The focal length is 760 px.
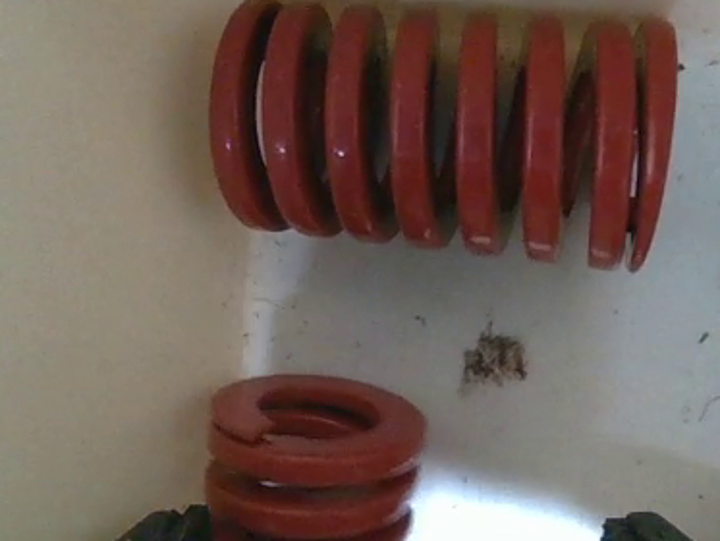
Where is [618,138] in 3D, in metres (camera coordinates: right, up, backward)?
(0.027, 0.014, -0.077)

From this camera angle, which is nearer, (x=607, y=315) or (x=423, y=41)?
(x=423, y=41)

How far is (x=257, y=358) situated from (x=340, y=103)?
53 millimetres

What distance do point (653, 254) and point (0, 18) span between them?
3.35 inches

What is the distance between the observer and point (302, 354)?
12.4 centimetres

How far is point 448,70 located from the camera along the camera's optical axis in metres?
0.091

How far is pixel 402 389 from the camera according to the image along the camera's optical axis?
0.119 metres

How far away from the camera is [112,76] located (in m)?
0.085

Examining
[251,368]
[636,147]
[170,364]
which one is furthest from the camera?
[251,368]

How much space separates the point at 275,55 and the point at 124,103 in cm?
1.8

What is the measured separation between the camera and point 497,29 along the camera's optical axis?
0.285 feet

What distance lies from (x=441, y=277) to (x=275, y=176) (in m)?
0.036

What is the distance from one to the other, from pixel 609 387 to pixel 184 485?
2.49 inches

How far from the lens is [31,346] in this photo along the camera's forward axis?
80 mm

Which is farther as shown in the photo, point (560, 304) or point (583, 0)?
point (560, 304)

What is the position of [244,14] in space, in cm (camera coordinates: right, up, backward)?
(-1.4, 3.1, -9.2)

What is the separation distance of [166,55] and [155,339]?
0.115 ft

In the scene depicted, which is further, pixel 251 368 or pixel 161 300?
pixel 251 368

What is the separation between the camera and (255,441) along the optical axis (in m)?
0.090

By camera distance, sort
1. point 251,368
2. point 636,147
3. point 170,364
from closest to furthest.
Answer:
point 636,147, point 170,364, point 251,368

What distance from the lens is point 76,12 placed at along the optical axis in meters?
0.079

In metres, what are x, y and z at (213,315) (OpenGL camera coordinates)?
(-0.021, -0.007, -0.110)

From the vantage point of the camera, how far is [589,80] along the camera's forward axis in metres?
0.083
